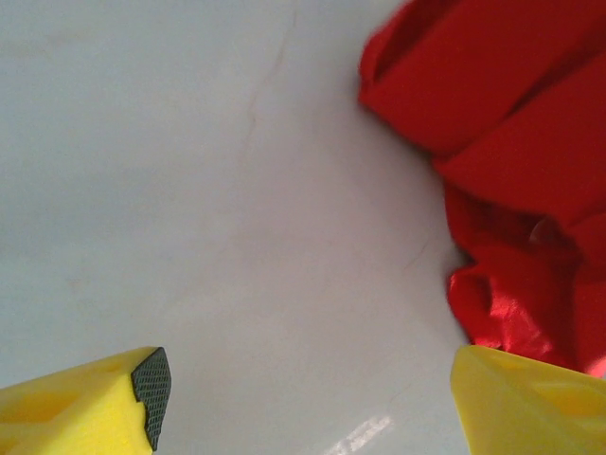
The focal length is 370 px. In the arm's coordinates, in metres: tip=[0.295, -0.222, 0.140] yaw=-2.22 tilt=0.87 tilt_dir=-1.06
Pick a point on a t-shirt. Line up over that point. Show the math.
T-shirt: pixel (511, 152)
Where the gripper would land: (213, 360)
Offset right in the image ≈ 0.157 m
Offset up in the image ≈ 0.119 m
Image right, in the arm's axes = (cos(yaw), sin(yaw)) = (cos(-2.22), sin(-2.22)) = (-0.605, -0.797)
Image up, in the arm's axes = (-sin(yaw), cos(yaw)) = (0.797, -0.605)
Move = offset right × image right + offset up × image up = 0.157 × (-0.605, -0.797) + 0.119 × (0.797, -0.605) = (0.000, -0.197) m
Target = tip + move = (0.295, -0.222) + (0.000, -0.197) = (0.295, -0.419) m
Distance to move = √(0.000² + (-0.197)²) = 0.197 m
Lined up before the move (within 0.02 m)? 0.197 ≥ 0.02, so no
